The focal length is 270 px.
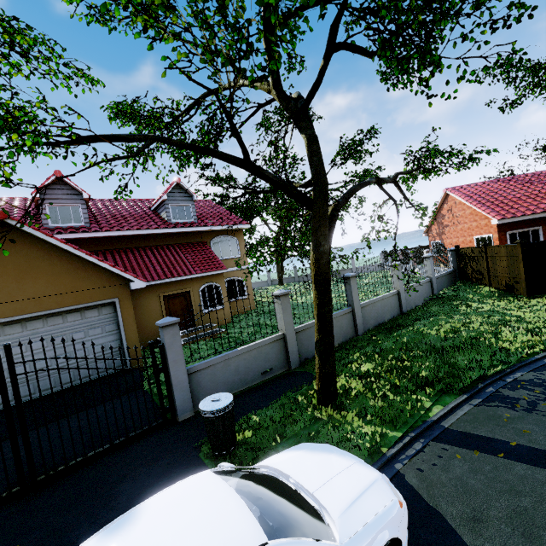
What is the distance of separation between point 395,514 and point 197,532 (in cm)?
207

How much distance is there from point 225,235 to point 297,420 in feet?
49.3

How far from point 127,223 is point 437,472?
17.0 metres

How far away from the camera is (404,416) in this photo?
556 cm

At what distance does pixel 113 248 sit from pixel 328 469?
1552 centimetres

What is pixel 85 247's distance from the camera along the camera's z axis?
14.3 m

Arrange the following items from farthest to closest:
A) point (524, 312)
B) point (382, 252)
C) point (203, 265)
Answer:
point (382, 252), point (203, 265), point (524, 312)

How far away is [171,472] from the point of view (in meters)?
4.96

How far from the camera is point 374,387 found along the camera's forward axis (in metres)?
6.61

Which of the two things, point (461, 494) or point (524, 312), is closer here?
point (461, 494)

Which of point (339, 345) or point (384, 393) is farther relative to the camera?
point (339, 345)

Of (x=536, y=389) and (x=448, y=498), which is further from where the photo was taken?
(x=536, y=389)

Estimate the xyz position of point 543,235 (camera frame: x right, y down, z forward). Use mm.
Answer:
(16922, -2379, 17109)

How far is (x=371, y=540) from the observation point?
8.60 ft

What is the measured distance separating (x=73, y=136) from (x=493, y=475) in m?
9.51

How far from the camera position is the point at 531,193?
18672 mm

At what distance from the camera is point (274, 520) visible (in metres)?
2.87

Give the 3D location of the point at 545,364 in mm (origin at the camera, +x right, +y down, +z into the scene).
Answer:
(6802, 2289, 6812)

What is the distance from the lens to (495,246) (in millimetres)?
14000

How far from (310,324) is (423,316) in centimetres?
596

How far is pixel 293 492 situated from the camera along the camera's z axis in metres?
3.09

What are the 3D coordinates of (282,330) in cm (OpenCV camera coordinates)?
(32, 188, 891)

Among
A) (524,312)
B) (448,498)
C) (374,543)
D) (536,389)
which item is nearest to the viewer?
(374,543)
